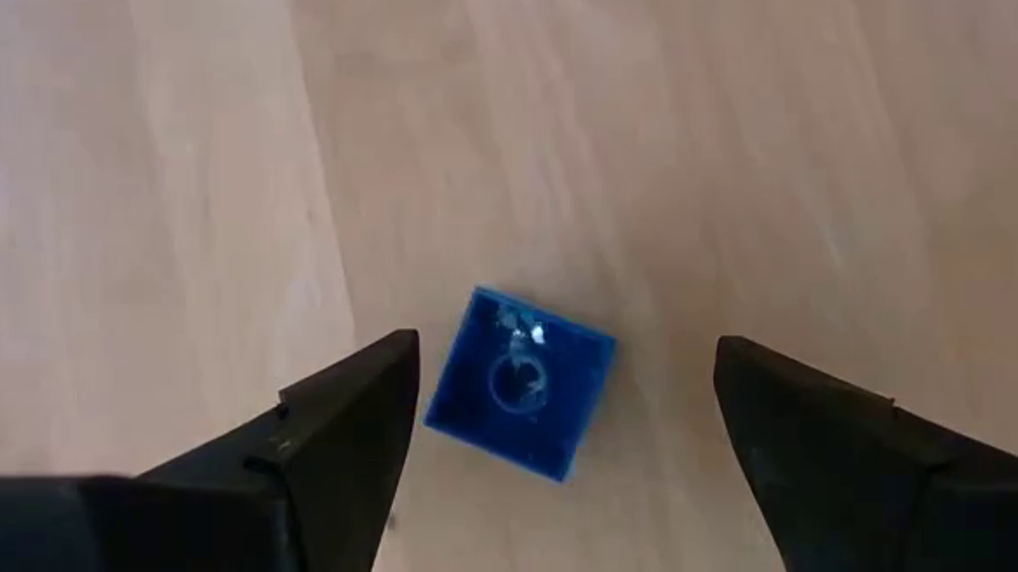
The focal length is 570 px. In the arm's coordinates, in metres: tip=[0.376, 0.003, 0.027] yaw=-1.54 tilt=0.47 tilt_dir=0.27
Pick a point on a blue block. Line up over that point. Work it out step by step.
Blue block: at (526, 369)
Spot straight below the gripper: (579, 357)
Offset right in the picture ≈ -0.013 m
Offset up in the picture ≈ -0.003 m
Picture right, in the arm's axes = (cos(yaw), sin(yaw)) = (cos(-1.54), sin(-1.54)) = (0.031, -1.000)
Picture up, in the arm's axes = (-sin(yaw), cos(yaw)) = (1.000, 0.031)
Move = offset right × picture right + offset up × picture up = -0.013 × (0.031, -1.000) + (-0.003) × (1.000, 0.031) = (-0.003, 0.013) m
Target = tip + move = (0.376, 0.003) + (-0.003, 0.013) = (0.373, 0.016) m
Distance to move = √((-0.003)² + 0.013²) = 0.013 m
Lined up before moving (within 0.02 m)? 0.013 < 0.02, so yes
